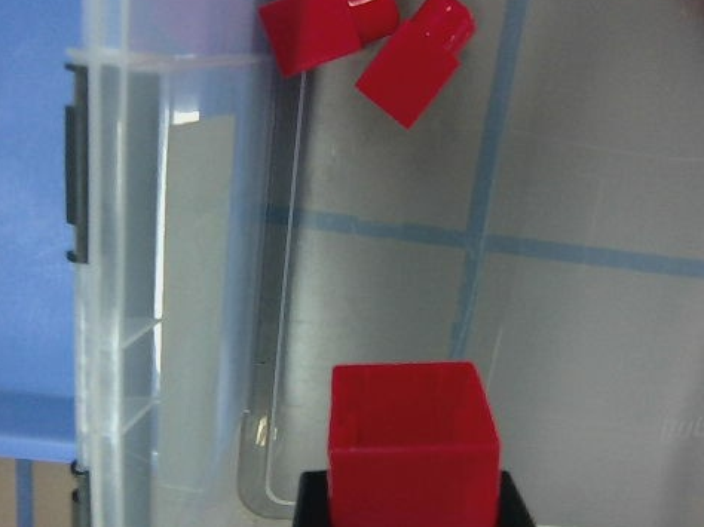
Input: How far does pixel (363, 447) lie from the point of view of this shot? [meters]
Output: Somewhere near 0.130 m.
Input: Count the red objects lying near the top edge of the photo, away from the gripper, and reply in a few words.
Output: Two red objects.
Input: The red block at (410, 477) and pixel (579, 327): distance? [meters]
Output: Approximately 0.268 m.
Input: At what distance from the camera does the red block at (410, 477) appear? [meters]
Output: That's 0.130 m.
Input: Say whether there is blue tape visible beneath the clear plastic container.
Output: Yes, there is.
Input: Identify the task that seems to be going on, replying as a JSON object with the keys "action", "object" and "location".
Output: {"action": "picking up or placing", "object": "red block", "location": "clear plastic bin"}
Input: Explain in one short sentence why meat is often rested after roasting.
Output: Resting lets the juices settle back through the meat so it stays moist when cut.
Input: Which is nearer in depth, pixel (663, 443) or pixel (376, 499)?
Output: The nearer one is pixel (376, 499).
